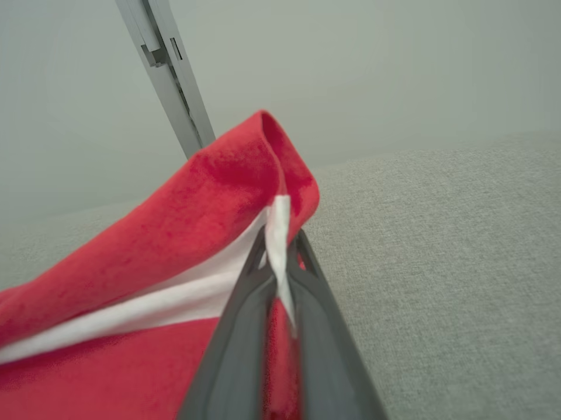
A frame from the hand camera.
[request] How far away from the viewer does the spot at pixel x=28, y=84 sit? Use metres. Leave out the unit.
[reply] 0.502
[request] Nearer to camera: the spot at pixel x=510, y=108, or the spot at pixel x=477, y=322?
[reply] spot at pixel x=477, y=322
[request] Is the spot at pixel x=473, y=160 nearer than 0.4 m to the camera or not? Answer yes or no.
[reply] yes
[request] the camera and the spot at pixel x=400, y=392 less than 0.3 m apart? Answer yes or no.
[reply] yes
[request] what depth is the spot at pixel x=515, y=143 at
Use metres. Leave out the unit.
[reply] 0.285
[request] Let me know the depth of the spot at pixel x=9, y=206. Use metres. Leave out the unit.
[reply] 0.660
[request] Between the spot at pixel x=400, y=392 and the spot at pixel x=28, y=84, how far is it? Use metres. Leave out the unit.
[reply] 0.713
